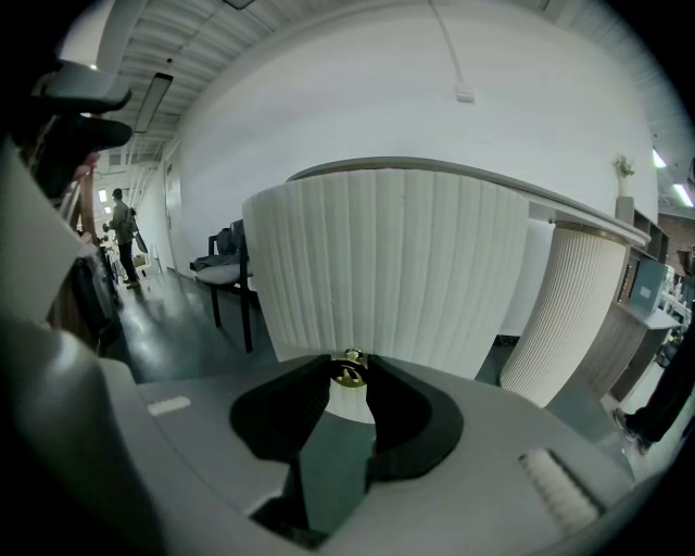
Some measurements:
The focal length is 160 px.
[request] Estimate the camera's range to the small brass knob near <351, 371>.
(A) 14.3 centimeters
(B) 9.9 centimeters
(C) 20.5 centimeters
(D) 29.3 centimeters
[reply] B
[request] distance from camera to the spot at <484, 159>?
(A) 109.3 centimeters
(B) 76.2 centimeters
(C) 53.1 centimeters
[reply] C
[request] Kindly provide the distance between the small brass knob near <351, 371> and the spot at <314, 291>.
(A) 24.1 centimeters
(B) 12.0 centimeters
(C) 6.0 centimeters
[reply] C
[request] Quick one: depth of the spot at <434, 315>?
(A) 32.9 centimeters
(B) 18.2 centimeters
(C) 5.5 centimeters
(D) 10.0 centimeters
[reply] D
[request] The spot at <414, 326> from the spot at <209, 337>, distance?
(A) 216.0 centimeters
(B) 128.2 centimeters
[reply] B
